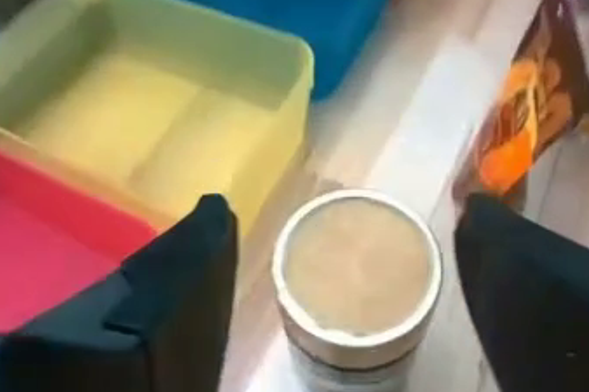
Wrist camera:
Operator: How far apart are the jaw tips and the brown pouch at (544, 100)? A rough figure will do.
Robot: 182 mm.
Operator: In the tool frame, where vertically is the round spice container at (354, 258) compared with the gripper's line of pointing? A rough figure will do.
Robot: Down 62 mm.
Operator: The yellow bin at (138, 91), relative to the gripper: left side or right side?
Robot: Left.
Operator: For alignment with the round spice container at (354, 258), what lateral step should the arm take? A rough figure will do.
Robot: Right 12 mm.
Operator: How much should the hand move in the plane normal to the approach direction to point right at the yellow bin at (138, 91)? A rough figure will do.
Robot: Left 124 mm, then down 62 mm.
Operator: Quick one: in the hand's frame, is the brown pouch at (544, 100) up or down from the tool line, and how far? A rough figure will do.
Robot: Down 21 mm.
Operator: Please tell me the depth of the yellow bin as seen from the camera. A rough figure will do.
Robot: 412 mm.
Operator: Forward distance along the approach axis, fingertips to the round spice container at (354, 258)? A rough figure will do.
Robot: 82 mm.
